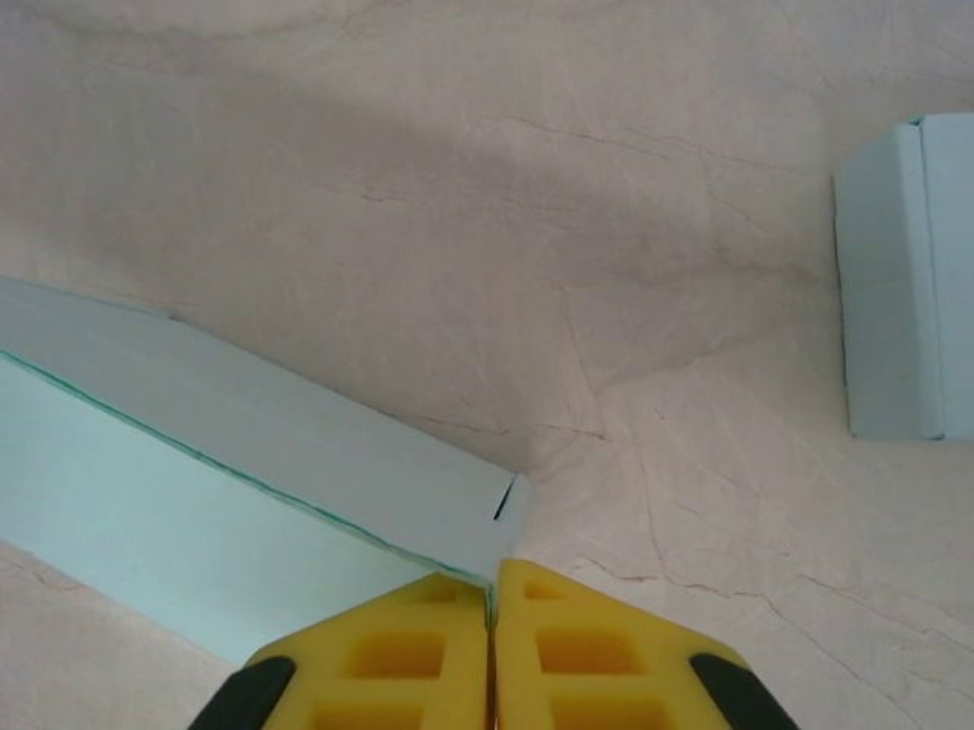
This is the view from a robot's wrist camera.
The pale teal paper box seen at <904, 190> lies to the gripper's right.
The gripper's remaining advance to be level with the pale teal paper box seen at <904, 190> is 12.4 cm.
